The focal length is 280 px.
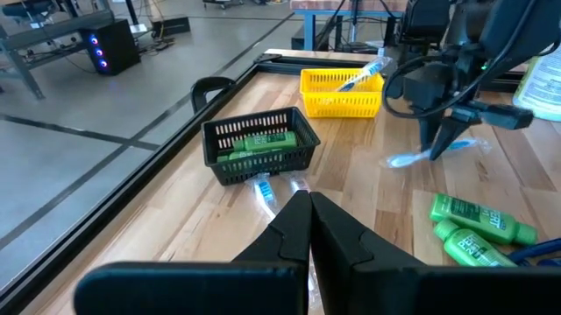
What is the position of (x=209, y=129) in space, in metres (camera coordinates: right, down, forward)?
(-0.112, -0.047, 0.441)

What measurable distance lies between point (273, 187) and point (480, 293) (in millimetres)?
363

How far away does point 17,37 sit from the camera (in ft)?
9.165

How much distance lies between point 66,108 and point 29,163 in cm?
89.9

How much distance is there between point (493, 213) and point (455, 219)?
4.2 centimetres

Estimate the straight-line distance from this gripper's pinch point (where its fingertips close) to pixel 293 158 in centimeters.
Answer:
28.9

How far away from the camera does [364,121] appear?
527 millimetres

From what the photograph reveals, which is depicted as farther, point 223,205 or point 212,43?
point 212,43

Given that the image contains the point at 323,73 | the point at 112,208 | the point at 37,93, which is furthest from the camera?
the point at 37,93

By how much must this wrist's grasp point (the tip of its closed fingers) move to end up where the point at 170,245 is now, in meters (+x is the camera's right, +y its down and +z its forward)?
(-0.140, 0.080, 0.219)

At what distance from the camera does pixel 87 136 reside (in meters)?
2.263

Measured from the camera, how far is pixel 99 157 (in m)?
2.008

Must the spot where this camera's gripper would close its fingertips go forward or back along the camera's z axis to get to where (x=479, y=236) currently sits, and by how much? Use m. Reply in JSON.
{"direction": "forward", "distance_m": 0.183}

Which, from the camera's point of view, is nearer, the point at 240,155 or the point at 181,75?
the point at 240,155

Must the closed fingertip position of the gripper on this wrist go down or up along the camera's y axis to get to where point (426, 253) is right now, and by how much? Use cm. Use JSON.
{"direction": "down", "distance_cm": 8.1}

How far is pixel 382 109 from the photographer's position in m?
0.556

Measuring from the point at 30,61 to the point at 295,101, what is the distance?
4.003 meters

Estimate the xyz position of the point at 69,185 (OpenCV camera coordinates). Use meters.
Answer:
(-1.347, 0.162, 1.781)

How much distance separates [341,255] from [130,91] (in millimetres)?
3353

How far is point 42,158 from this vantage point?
2038 millimetres

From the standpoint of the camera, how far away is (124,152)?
2039 millimetres

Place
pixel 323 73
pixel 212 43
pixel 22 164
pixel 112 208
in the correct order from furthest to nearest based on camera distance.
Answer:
1. pixel 212 43
2. pixel 22 164
3. pixel 323 73
4. pixel 112 208

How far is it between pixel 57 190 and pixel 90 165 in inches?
9.87

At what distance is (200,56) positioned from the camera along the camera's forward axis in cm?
367.1

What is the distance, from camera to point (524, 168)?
1.325 ft

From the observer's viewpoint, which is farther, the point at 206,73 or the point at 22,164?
the point at 206,73

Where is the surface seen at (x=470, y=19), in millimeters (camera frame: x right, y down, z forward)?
(207, -155, 309)
